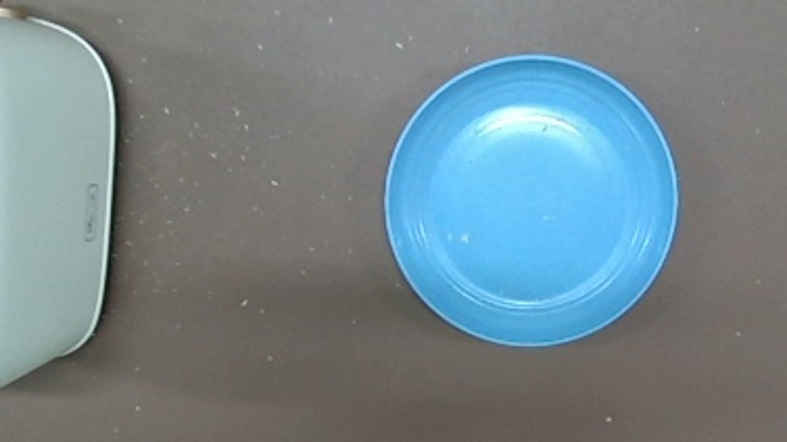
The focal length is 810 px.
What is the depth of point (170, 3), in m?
0.540
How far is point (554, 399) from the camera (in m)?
0.608
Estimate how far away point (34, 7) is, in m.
0.540
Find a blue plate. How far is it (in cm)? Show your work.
Pixel: (533, 182)
Opposite edges: (387, 201), (675, 201)
Size in pixels = 675 − 387 = 288 px
Real size ≈ 19.7 cm
Depth = focal length × real size / size in pixels = 810 × 19.7 / 288 = 55.4 cm
